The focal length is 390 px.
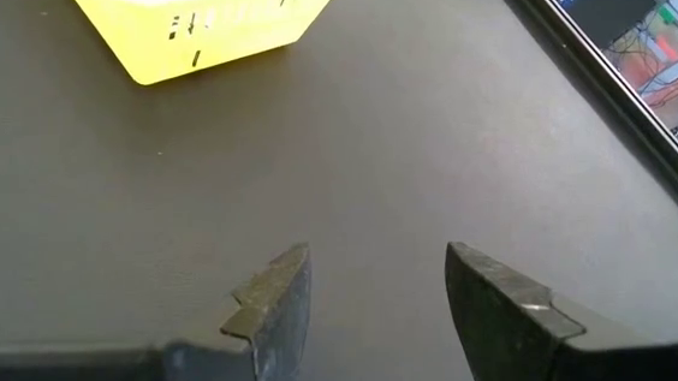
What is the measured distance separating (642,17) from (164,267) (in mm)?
3041

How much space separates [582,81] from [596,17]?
2613mm

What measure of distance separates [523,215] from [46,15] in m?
0.256

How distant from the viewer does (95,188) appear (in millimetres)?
142

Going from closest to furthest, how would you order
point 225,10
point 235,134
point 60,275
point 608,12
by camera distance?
point 60,275 → point 225,10 → point 235,134 → point 608,12

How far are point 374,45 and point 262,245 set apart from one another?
15.5 cm

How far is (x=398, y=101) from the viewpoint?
0.232 metres

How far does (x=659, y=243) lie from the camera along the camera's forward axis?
10.77 inches

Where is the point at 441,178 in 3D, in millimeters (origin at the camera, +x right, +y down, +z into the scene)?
(57, -7, 216)

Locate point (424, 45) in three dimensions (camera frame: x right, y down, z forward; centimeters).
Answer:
(6.0, -10.1, 27.1)

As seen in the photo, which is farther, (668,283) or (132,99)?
(668,283)

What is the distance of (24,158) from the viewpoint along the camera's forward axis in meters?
0.137

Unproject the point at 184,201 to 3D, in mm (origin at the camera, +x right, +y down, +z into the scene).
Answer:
(-60, 4, 153)

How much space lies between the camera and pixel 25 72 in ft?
0.497

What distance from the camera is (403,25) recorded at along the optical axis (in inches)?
10.67

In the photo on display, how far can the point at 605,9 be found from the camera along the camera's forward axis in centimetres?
232.7

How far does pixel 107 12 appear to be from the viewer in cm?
14.5

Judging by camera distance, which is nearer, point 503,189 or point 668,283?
point 503,189

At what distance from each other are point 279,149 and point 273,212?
0.032 metres

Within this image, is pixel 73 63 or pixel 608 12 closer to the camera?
pixel 73 63

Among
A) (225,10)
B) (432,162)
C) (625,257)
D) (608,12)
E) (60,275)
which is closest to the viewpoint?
(60,275)

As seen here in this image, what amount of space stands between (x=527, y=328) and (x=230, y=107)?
156 mm

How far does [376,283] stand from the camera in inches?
6.67
